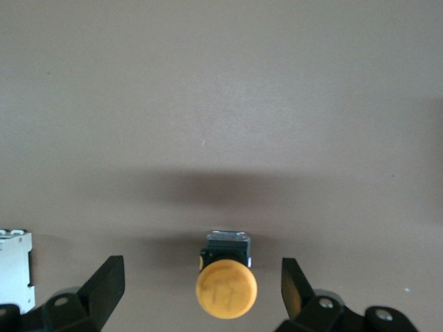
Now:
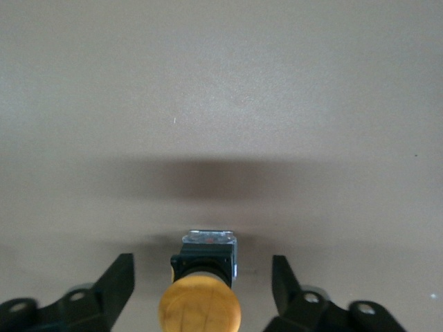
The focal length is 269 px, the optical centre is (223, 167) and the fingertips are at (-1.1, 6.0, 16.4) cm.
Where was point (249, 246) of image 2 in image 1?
[258, 245]
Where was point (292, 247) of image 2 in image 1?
[294, 246]
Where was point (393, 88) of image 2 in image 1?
[376, 122]
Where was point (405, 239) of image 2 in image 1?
[385, 243]
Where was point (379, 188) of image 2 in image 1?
[365, 201]
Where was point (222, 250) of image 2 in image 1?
[239, 246]
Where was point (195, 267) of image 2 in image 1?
[221, 256]
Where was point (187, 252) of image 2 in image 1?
[212, 246]
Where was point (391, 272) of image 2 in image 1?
[373, 270]
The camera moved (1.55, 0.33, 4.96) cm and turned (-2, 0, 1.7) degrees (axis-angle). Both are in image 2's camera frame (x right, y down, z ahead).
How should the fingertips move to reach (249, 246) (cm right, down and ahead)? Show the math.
In image 1: (258, 245)
Lens distortion: small
With the camera's turn undone = (258, 245) rotated by (2, 0, -1.7) degrees = (260, 234)
Shift in y = 234 − 246 = -12 px
Pixels from centre = 234 − 167 = 67 px
Depth = (focal length × move down − pixels from centre × move ahead) ÷ shift = (269 × 0.33 − 67 × 4.96) ÷ (-12) = (88.77 − 332.32) ÷ (-12) = -243.55 ÷ (-12) = 20.3 cm
Right of the camera = (x − centre x) × depth ÷ focal length = (249 − 223) × 20.3 ÷ 269 = 2.0 cm
Down from the camera = (y − centre y) × depth ÷ focal length = (246 − 167) × 20.3 ÷ 269 = 6.0 cm
Offset = (right, down, depth) − fingertips = (2.0, 6.0, 20.3) − (-1.1, 6.0, 16.4) = (3.1, 0.0, 3.9) cm
Between the fingers? no
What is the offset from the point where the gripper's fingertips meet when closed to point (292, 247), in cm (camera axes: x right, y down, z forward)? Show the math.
In image 1: (294, 246)
Lens distortion: small
With the camera's turn undone = (294, 246) rotated by (2, 0, -1.7) degrees = (295, 234)
Shift in y = 234 − 247 = -13 px
Pixels from centre = 234 − 167 = 67 px
Depth = (focal length × move down − pixels from centre × move ahead) ÷ shift = (269 × 0.33 − 67 × 4.96) ÷ (-13) = (88.77 − 332.32) ÷ (-13) = -243.55 ÷ (-13) = 18.7 cm
Right of the camera = (x − centre x) × depth ÷ focal length = (292 − 223) × 18.7 ÷ 269 = 4.8 cm
Down from the camera = (y − centre y) × depth ÷ focal length = (247 − 167) × 18.7 ÷ 269 = 5.6 cm
Offset = (right, down, depth) − fingertips = (4.8, 5.6, 18.7) − (-1.1, 6.0, 16.4) = (5.9, -0.4, 2.3) cm
Between the fingers? no
